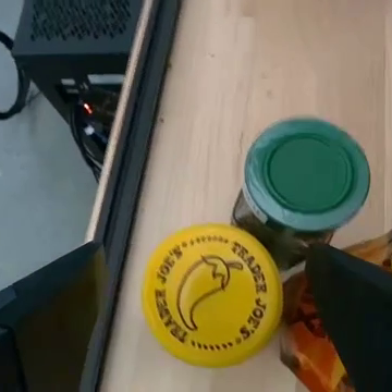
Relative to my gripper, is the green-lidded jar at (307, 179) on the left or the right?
Right
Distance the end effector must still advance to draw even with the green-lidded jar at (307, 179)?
0.025m
